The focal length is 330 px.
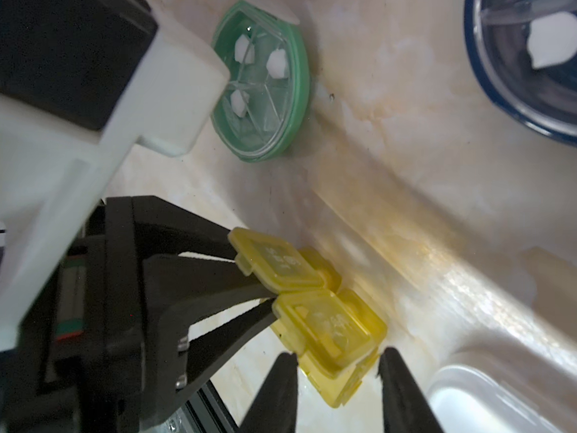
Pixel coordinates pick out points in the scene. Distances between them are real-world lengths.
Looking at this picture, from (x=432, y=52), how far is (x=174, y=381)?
0.149 metres

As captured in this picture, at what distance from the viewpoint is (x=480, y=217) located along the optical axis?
0.362 feet

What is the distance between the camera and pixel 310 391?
0.194 m

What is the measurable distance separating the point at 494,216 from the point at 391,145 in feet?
0.155

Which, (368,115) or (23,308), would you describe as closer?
(23,308)

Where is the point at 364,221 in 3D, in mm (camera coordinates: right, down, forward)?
(35, 2, 148)

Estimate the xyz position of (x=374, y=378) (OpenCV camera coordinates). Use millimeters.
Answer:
(41, 71, 159)

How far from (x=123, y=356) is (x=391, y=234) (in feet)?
0.326

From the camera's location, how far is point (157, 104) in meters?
0.087

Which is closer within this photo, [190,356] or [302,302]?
[302,302]

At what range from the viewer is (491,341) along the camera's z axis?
0.378 feet

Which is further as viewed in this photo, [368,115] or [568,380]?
[368,115]

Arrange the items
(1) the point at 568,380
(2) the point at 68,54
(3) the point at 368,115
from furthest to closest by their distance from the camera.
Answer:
(3) the point at 368,115
(1) the point at 568,380
(2) the point at 68,54

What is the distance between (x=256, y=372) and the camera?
23.1 cm

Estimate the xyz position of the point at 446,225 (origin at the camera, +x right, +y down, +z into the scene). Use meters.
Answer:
(0.061, 0.003, 0.120)

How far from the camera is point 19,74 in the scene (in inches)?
3.00

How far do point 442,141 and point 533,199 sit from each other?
3.6 centimetres

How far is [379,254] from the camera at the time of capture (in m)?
0.145

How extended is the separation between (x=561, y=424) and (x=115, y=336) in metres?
0.138

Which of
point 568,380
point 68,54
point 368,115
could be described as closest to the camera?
point 68,54

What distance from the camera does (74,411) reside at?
93 mm

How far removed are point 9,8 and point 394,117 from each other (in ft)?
0.370

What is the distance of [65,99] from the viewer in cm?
8.0
